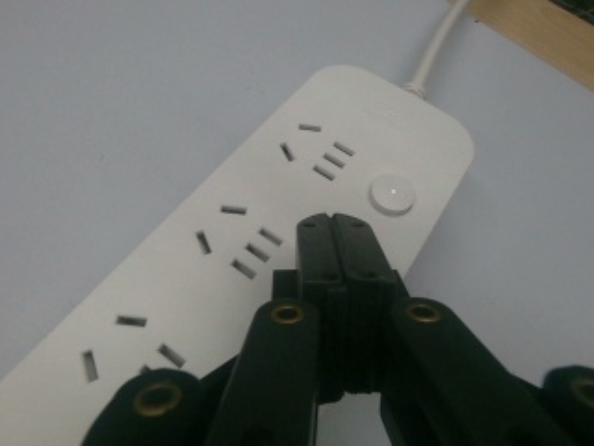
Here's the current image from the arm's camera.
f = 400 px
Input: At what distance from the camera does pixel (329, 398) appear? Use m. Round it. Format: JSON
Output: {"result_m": 0.08}
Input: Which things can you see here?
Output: power strip, cord, gripper, tabletop
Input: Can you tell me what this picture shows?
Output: A black gripper is held over a white power strip lying on a pale surface.
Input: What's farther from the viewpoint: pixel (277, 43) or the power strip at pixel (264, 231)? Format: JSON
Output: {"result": "pixel (277, 43)"}
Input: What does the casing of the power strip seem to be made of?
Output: It looks like it's made of plastic.
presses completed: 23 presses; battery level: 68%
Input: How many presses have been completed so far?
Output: 23 presses
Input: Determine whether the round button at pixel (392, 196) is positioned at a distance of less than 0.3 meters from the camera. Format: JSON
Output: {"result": true}
